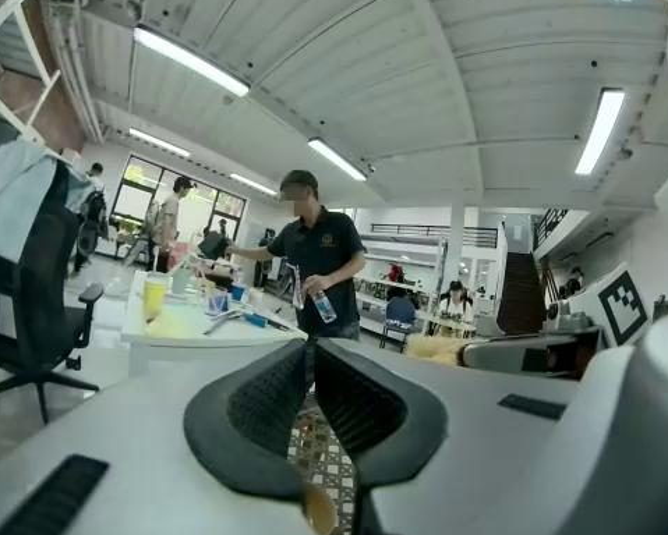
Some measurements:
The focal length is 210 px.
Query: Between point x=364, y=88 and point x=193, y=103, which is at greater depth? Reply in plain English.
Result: Farther: point x=193, y=103
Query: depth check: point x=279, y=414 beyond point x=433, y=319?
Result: No
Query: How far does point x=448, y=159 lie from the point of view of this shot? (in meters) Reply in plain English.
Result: 2.64 m.
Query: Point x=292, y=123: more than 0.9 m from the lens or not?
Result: Yes
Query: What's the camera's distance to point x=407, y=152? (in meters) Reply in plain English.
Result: It's 2.66 m away.
